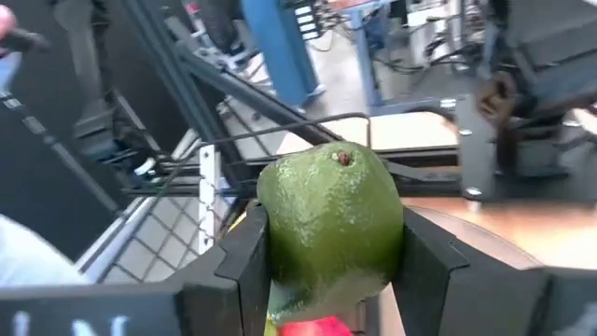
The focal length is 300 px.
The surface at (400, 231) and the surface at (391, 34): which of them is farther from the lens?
The surface at (391, 34).
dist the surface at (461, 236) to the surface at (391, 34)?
111.7 inches.
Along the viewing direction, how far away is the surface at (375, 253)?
3.2 inches.
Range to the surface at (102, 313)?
1.4 inches.
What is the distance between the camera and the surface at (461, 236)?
12.1 inches.
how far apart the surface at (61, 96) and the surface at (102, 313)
91.0 inches.
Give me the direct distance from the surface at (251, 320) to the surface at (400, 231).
1.8 inches.
